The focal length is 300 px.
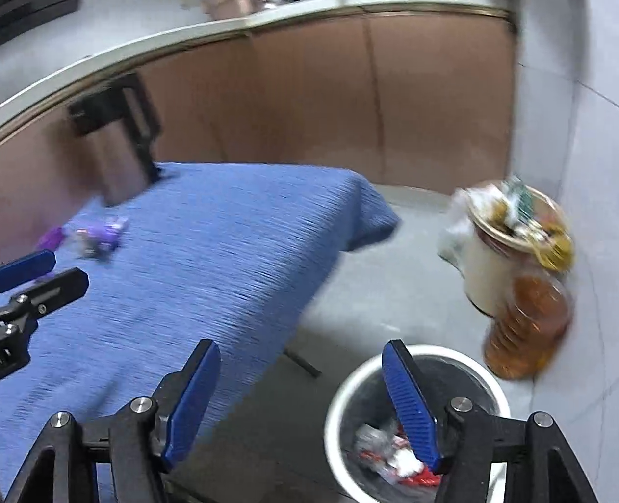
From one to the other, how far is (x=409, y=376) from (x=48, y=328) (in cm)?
42.3

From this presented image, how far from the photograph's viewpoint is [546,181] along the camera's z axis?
616mm

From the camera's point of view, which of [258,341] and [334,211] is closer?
[258,341]

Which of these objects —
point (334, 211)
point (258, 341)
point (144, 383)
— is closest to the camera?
point (144, 383)

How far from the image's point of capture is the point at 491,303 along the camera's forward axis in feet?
2.170

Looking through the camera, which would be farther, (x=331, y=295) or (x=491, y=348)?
(x=331, y=295)

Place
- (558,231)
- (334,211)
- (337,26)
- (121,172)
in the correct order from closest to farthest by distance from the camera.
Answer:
(334,211) → (558,231) → (121,172) → (337,26)

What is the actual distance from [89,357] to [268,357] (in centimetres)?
18.6

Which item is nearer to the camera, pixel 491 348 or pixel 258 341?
pixel 258 341

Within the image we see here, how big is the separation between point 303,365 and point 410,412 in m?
0.634

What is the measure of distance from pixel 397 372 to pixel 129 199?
1.963 ft

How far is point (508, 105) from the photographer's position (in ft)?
2.238

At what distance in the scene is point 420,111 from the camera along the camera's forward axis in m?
0.852

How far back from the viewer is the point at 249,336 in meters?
0.249

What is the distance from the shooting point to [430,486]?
0.346 metres

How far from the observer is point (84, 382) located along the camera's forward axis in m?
0.207

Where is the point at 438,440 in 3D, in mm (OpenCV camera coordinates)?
(34, 48, 62)

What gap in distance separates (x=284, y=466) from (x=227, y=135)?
3.265 ft

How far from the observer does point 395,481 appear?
37.7 centimetres

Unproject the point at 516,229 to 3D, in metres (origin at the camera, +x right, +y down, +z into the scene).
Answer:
(0.475, -0.056, 0.578)

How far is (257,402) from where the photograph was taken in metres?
0.640

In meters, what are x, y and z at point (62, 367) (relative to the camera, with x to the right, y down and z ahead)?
(-0.263, 0.119, 0.224)

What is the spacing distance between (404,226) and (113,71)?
1.040m
